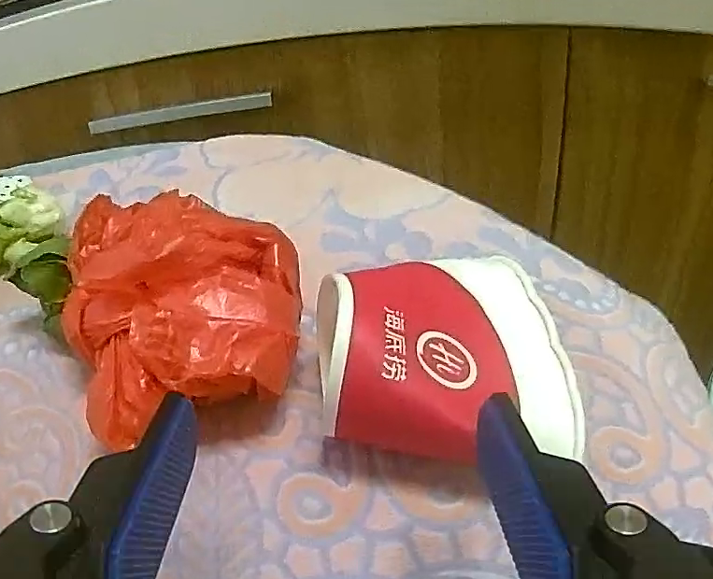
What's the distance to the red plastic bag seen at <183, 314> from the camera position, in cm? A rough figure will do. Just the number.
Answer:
17
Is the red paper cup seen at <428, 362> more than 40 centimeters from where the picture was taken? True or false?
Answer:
False
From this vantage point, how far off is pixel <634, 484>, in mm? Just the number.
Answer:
157
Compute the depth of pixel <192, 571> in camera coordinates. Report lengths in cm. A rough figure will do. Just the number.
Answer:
15
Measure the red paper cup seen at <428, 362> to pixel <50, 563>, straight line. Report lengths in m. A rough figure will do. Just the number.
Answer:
0.11
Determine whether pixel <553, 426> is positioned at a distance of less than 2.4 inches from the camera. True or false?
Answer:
False
